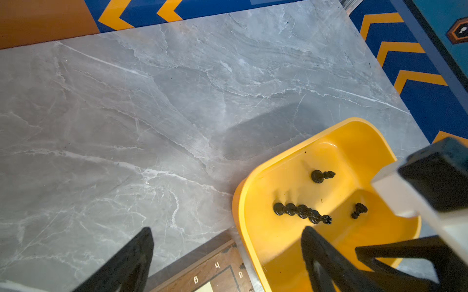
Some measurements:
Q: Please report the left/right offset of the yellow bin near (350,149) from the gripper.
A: right: 207 millimeters
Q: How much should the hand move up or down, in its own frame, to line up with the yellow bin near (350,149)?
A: down: 45 millimeters
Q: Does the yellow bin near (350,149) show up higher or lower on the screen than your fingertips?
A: higher
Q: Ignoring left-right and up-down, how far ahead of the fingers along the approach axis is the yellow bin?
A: approx. 177 millimeters
